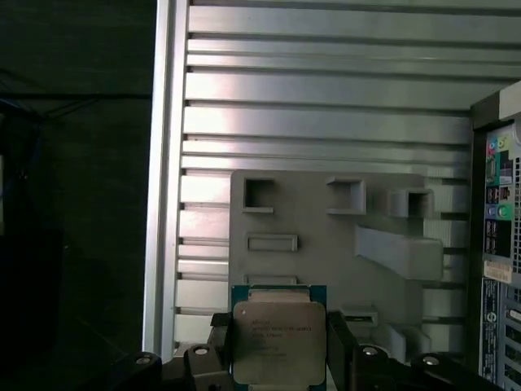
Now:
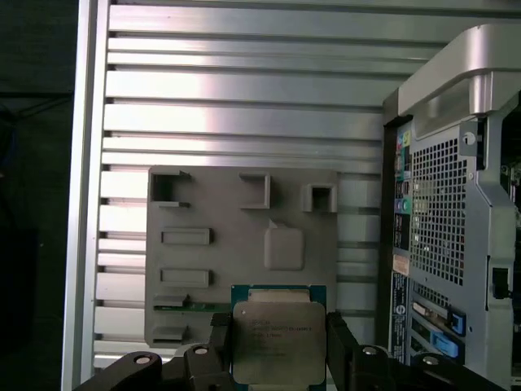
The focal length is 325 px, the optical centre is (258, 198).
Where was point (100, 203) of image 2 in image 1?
[179, 208]
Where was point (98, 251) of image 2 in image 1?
[177, 257]
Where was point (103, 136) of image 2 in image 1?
[183, 139]
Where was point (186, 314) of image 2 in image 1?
hidden
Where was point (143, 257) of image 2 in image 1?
[224, 263]
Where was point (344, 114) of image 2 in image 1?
[429, 118]
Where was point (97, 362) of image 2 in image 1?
hidden
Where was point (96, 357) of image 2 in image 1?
hidden
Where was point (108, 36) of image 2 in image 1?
[187, 37]
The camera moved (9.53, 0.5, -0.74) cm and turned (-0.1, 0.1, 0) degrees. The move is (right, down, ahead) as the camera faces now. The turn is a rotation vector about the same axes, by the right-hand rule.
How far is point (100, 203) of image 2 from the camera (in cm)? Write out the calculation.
Match in image 1: (179, 208)
Lens distortion: small
Corrected for the turn = (179, 208) rotated by (0.1, -0.1, 0) degrees = (178, 207)
Disparity in x = 178 - 100 = 78 px
Pixels from centre = 178 - 258 = -80 px
Depth = (focal length × move right - pixels from centre × move ahead) / disparity = (325 × 9.53 - (-80) × (-0.74)) / 78 = (3097.25 - 59.2) / 78 = 3038.05 / 78 = 38.9 cm
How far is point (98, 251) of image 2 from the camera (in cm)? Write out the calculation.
Match in image 1: (177, 257)
Lens distortion: small
Corrected for the turn = (177, 257) rotated by (0.1, -0.1, 0) degrees = (176, 256)
Disparity in x = 176 - 98 = 78 px
Pixels from centre = 176 - 258 = -82 px
Depth = (focal length × move right - pixels from centre × move ahead) / disparity = (325 × 9.53 - (-82) × (-0.74)) / 78 = (3097.25 - 60.68) / 78 = 3036.57 / 78 = 38.9 cm
